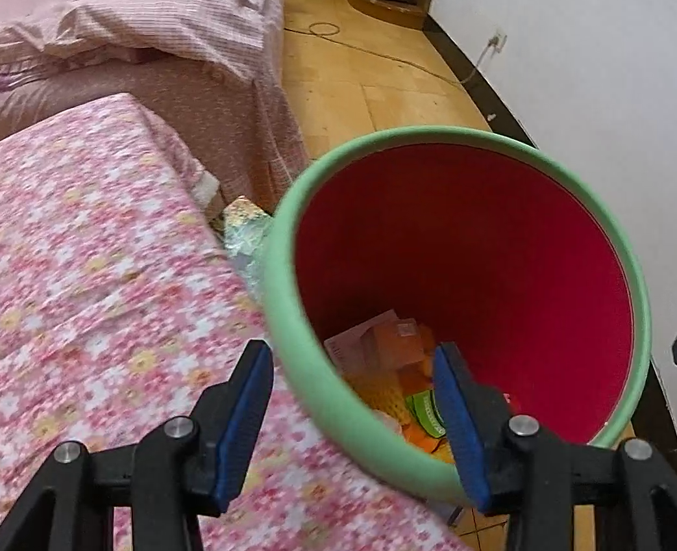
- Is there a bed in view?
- Yep
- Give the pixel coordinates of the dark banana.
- No dark banana in view
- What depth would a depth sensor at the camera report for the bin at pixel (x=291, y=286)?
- 0.172 metres
